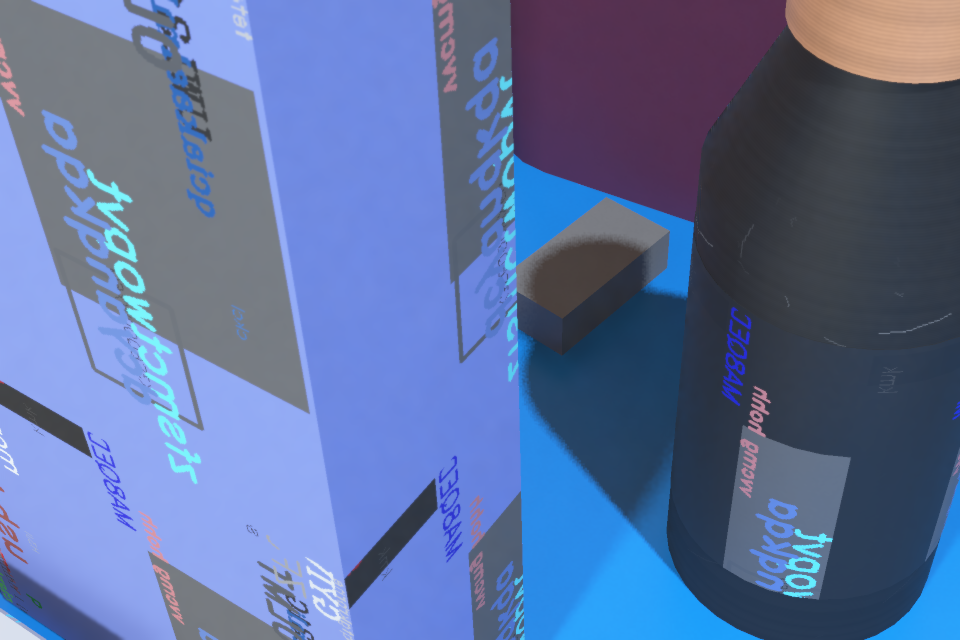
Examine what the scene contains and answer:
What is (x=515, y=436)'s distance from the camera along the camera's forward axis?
20.5 centimetres

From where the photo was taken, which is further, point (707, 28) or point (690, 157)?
point (690, 157)

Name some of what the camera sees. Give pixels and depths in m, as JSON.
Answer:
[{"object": "block", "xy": [587, 273], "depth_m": 0.311}]

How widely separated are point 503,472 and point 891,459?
0.199 feet

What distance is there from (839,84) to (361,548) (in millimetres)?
86

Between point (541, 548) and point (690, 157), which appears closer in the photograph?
point (541, 548)

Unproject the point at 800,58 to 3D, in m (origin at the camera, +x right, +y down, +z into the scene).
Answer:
(0.043, -0.035, 0.192)

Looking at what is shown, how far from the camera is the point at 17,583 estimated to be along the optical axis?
0.843ft

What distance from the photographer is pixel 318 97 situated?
133 millimetres

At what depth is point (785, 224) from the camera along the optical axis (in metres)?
0.196

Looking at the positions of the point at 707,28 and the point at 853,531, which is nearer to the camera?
the point at 853,531

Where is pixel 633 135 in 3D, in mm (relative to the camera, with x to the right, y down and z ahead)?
(35, -42, 331)

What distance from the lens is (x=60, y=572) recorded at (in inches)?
9.41

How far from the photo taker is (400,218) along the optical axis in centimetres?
15.4

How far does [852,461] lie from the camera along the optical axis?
21.9 centimetres

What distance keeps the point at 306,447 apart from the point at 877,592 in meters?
0.126

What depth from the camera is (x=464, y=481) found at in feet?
0.643

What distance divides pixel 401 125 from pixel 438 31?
1.0cm
